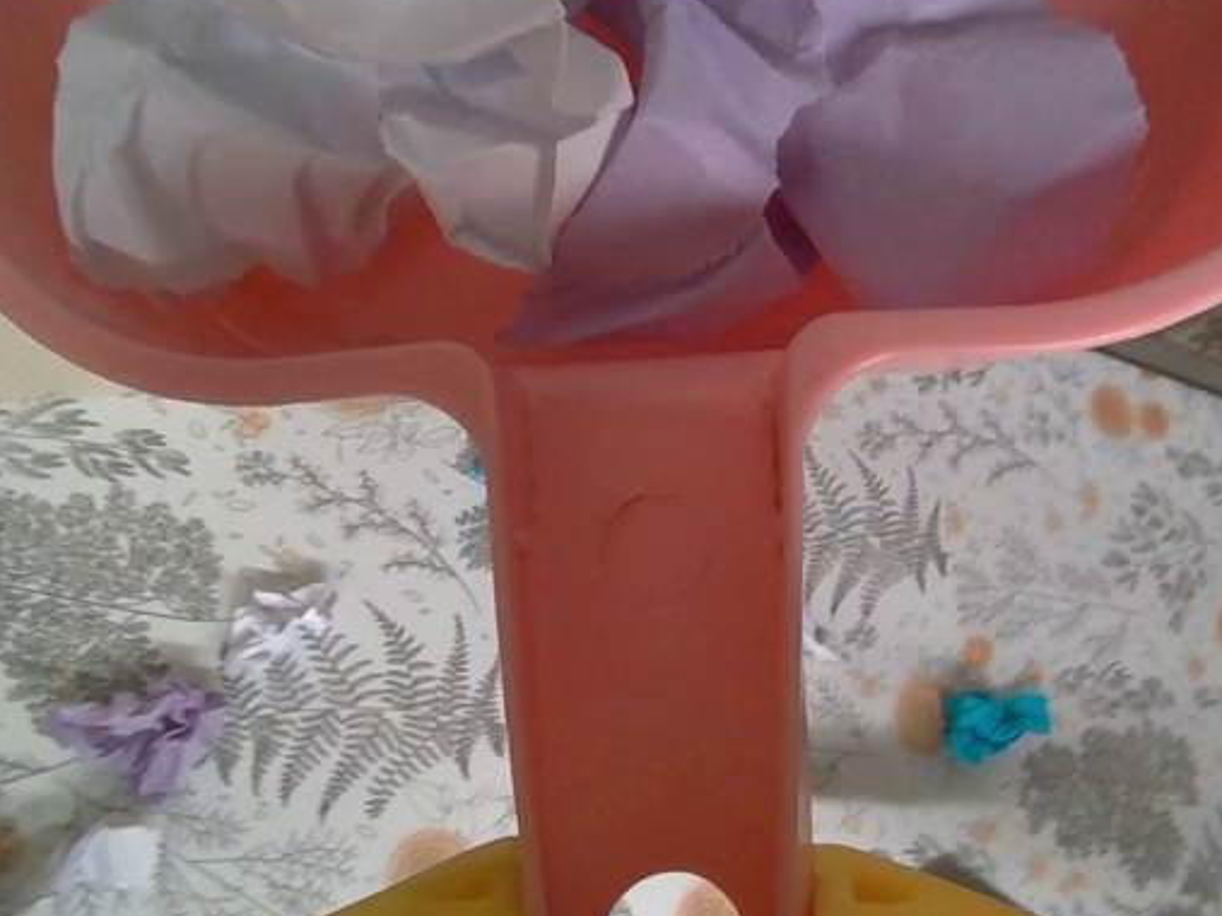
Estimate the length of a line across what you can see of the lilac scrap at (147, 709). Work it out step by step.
True span ≈ 4.6 cm
Edges: (106, 763), (174, 676)
Span in pixels = √((174 - 106)² + (763 - 676)²) = 110 px
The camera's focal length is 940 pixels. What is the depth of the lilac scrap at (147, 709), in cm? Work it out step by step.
Distance from the camera = focal length · true span / span in pixels = 940 · 4.6 / 110 = 39.3 cm
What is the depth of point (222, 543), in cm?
42.3
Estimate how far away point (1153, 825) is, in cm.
60.6
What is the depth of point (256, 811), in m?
0.411
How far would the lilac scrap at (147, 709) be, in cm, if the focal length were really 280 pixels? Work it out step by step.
Distance from the camera = focal length · true span / span in pixels = 280 · 4.6 / 110 = 11.7 cm
